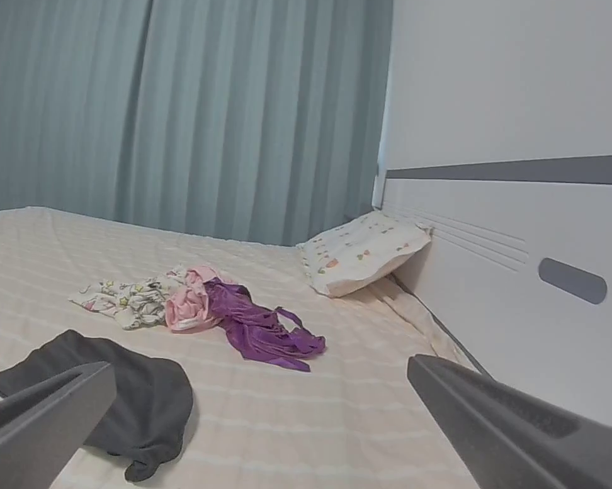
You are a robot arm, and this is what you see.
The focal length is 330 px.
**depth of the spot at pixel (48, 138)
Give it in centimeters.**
Close to 181.0 cm.

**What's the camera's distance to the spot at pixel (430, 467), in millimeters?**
Depth: 416 mm.

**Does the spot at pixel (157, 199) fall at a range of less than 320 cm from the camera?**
yes

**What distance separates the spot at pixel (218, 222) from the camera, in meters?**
Around 1.983 m.

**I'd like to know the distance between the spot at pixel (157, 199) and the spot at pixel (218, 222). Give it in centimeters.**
I'd say 43.5 cm.

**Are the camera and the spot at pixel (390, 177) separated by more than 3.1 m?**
no

